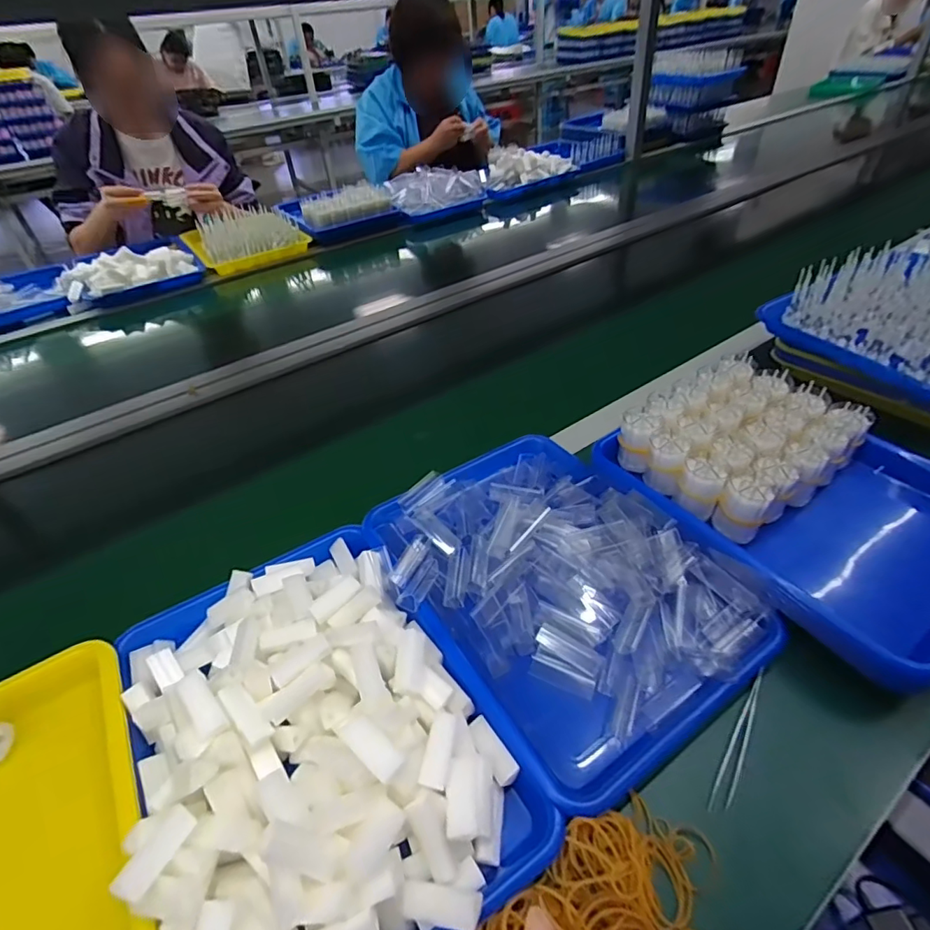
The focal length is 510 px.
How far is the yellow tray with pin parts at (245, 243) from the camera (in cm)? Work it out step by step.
Opposite edges: (191, 252), (300, 228)
Real size ≈ 28.5 cm
Apparent size = √((300 - 191)² + (252 - 228)²) = 112 px
Distance from the camera = focal length × real size / apparent size = 510 × 28.5 / 112 = 129.8 cm
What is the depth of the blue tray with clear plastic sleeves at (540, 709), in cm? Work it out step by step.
Opposite edges: (453, 469), (683, 752)
Real size ≈ 34.0 cm
Apparent size = √((683 - 453)² + (752 - 469)²) = 365 px
Distance from the camera = focal length × real size / apparent size = 510 × 34.0 / 365 = 47.5 cm
